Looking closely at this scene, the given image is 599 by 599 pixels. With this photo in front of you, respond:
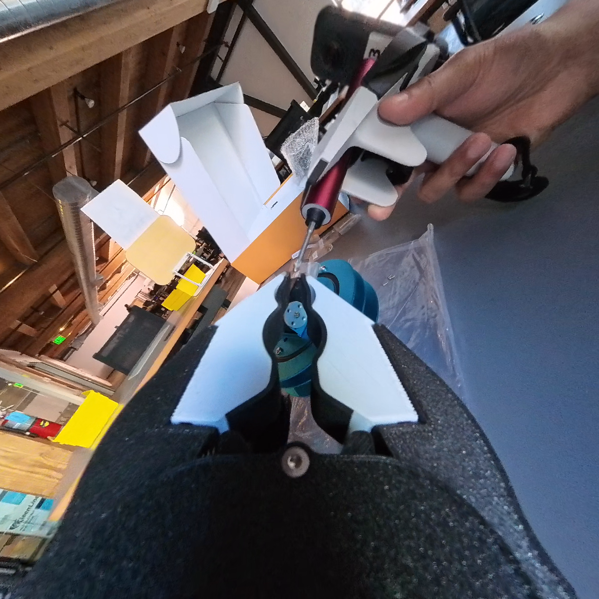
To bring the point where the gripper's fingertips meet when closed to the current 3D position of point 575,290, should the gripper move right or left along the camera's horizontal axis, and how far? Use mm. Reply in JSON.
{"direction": "right", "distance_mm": 160}

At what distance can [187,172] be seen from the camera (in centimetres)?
45.4

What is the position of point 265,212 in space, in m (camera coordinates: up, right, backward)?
(0.257, -0.102, -0.747)

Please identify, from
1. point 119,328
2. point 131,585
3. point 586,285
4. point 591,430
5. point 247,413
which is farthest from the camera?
point 119,328

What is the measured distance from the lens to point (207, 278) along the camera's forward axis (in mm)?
1339

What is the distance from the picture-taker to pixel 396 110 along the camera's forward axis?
6.05 inches

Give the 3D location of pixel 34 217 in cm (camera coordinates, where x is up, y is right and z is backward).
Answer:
(154.5, -501.2, -475.8)

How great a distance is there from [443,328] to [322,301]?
13.2 centimetres

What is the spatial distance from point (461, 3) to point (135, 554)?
2.40 m

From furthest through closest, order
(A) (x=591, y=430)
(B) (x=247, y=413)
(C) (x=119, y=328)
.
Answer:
1. (C) (x=119, y=328)
2. (A) (x=591, y=430)
3. (B) (x=247, y=413)

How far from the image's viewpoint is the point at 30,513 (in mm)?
2667

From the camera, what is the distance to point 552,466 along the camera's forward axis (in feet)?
0.37

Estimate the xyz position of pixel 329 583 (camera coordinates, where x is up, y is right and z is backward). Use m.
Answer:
(-0.043, 0.004, -0.038)

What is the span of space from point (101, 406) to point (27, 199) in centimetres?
539.9

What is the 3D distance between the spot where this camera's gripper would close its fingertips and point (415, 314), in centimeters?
12.3

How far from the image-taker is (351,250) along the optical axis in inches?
14.67

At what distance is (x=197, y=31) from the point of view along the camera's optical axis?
4670 mm

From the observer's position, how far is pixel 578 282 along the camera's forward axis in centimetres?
14.7

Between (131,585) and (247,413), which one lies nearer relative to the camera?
(131,585)

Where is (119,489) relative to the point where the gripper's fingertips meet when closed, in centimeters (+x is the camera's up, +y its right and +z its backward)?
(-5.3, -3.6, 10.2)

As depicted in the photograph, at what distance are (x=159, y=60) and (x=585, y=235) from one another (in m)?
6.70

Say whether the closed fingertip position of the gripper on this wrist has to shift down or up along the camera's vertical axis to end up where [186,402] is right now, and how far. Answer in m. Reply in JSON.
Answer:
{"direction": "down", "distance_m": 0.042}

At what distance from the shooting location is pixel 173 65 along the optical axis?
195.70 inches

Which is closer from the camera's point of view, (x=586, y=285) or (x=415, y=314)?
(x=586, y=285)

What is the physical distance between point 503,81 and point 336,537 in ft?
0.85

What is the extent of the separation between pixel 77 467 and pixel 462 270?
4.842ft
